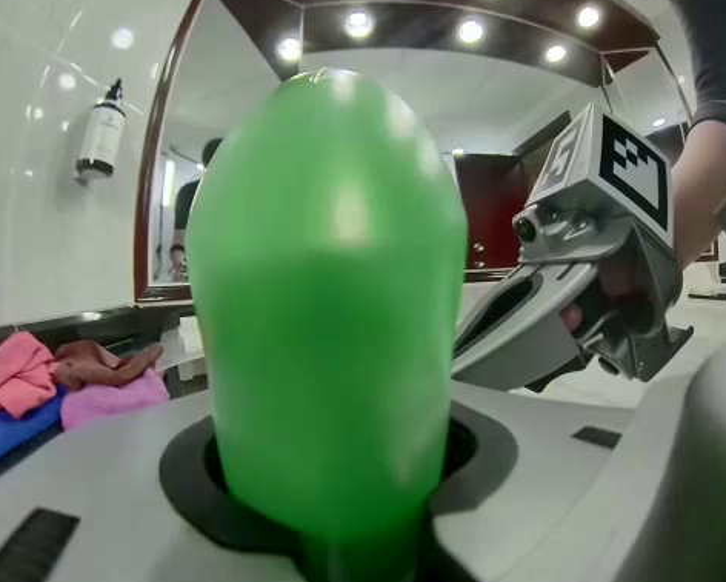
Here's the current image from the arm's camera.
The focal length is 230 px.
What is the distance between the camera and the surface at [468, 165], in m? 2.000
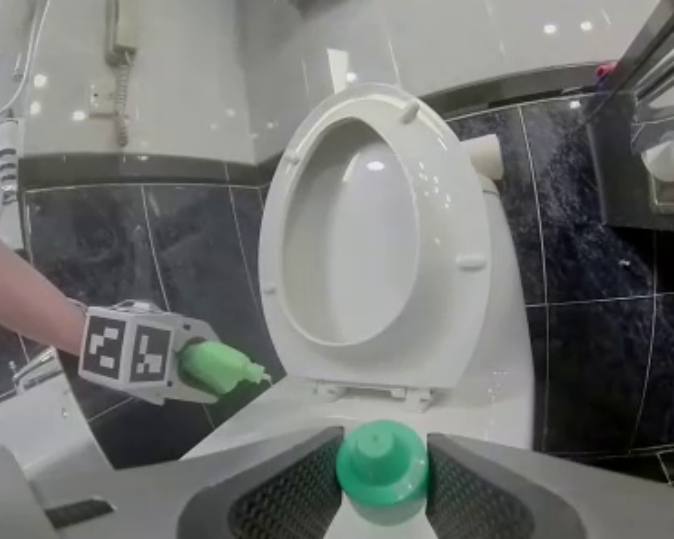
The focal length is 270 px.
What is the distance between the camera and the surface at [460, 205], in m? 0.271
